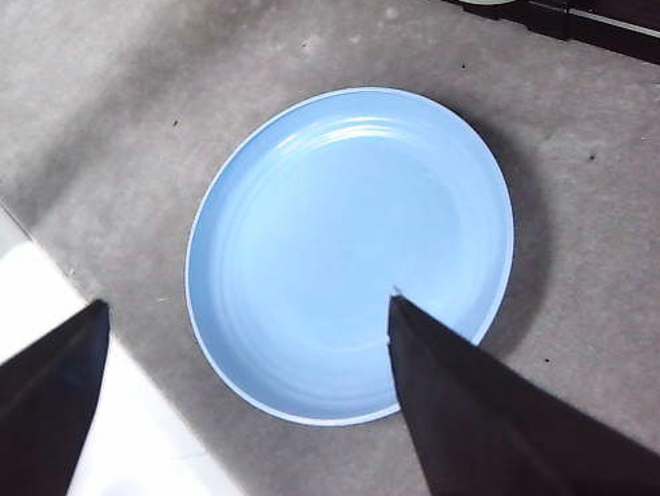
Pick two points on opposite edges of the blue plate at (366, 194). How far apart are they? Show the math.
Actual size: about 19.7 cm
Opposite edges: (211, 366), (481, 141)
Apparent size = sqrt((481 - 211)^2 + (366 - 141)^2) = 351 px
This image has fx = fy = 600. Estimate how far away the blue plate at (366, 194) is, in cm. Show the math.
Distance from the camera = focal length * actual size / apparent size = 600 * 19.7 / 351 = 33.7 cm
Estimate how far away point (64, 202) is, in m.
0.526
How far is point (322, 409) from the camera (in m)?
0.314
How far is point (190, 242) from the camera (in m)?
0.395
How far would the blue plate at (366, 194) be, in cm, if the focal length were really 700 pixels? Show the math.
Distance from the camera = focal length * actual size / apparent size = 700 * 19.7 / 351 = 39.3 cm
